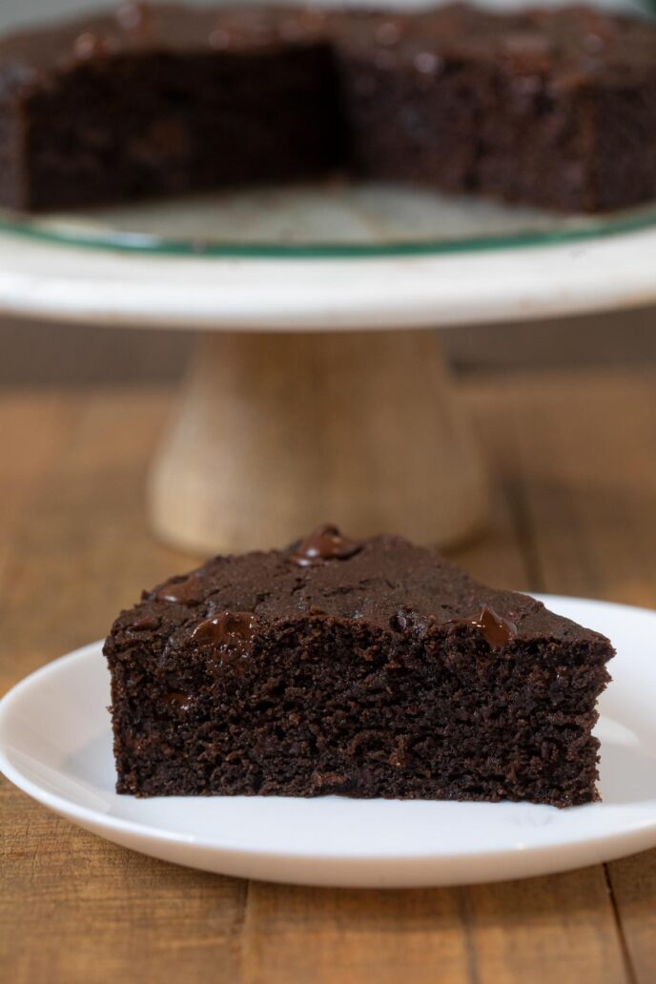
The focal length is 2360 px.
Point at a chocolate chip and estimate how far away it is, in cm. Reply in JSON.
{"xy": [227, 631], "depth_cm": 51.0}
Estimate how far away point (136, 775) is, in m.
0.517
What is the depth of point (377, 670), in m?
0.511
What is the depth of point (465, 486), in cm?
70.9
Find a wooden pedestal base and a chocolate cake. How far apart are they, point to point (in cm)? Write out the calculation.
Wooden pedestal base: pixel (315, 443), depth ≈ 69.8 cm
Chocolate cake: pixel (352, 680), depth ≈ 51.3 cm
Gap in the image plane ≈ 5.6 cm
Depth gap = 69.8 - 51.3 = 18.5 cm
Total distance = √(gap in the image plane² + depth gap²) = √(5.6² + 18.5²) = 19.3 cm
